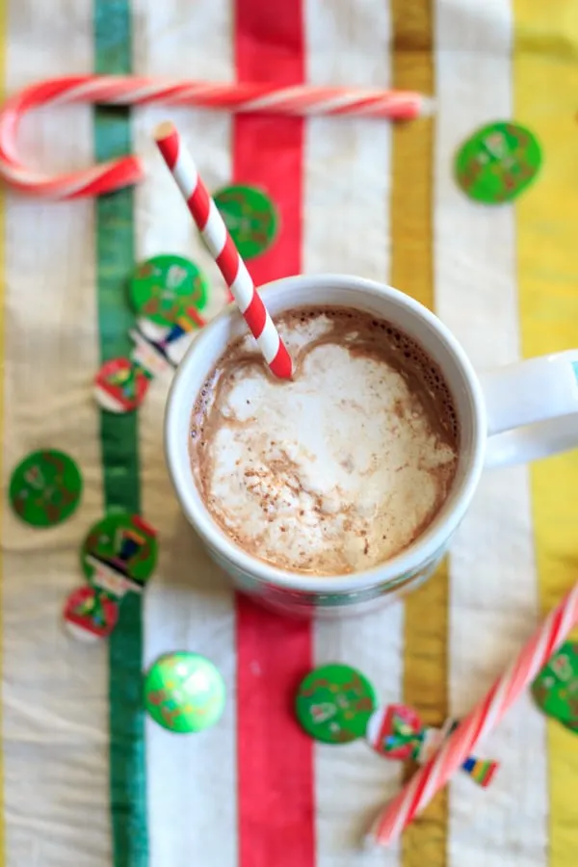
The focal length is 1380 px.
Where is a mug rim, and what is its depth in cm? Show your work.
Location: (305, 580)
Edges: (175, 493), (485, 418)
Size in pixels = √((485 - 175)² + (493 - 418)²) = 319 px
Physical size ≈ 8.3 cm
Depth = focal length · physical size / size in pixels = 1380 · 8.3 / 319 = 35.9 cm
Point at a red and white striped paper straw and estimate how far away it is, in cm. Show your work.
Location: (223, 250)
Edges: (160, 125), (287, 378)
Size in pixels = √((287 - 160)² + (378 - 125)²) = 283 px
Physical size ≈ 7.2 cm
Depth = focal length · physical size / size in pixels = 1380 · 7.2 / 283 = 35.1 cm
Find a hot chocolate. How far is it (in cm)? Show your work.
Location: (327, 443)
Edges: (209, 511), (442, 378)
Size in pixels = √((442 - 209)² + (511 - 378)²) = 268 px
Physical size ≈ 7.5 cm
Depth = focal length · physical size / size in pixels = 1380 · 7.5 / 268 = 38.6 cm
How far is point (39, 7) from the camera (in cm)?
47.2
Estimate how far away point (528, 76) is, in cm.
46.8
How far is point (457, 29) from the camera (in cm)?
46.9
